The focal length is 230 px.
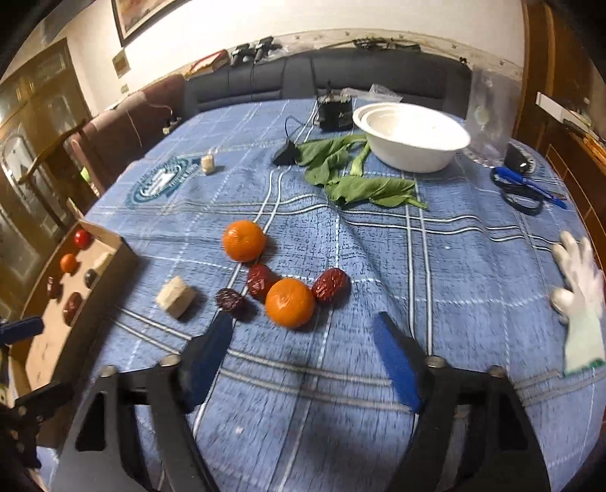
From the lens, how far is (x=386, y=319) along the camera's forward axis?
0.337 feet

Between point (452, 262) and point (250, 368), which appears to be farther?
point (452, 262)

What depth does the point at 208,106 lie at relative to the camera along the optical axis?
3.855 feet

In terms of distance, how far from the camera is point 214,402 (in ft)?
0.411

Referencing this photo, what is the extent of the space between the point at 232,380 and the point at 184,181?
282 mm

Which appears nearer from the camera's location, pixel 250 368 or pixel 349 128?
pixel 250 368

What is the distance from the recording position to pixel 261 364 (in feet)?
0.461

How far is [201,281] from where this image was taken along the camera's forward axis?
188mm

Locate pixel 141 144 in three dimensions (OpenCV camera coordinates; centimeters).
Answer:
(-105.9, -71.7, 115.7)

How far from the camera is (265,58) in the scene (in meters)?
0.922

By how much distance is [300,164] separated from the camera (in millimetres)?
273

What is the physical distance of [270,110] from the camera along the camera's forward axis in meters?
0.441

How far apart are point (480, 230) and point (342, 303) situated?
0.501 ft

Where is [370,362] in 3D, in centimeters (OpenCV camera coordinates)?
(4.4, 7.0, 13.1)

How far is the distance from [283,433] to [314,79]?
1245 mm

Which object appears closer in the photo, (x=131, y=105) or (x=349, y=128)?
(x=349, y=128)

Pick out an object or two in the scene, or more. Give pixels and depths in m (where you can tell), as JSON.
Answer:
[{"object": "pale chunk", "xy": [175, 297], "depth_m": 0.157}, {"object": "white bowl", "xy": [411, 136], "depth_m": 0.267}, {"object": "white glove", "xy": [580, 299]}]

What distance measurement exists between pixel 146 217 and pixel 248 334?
0.233m
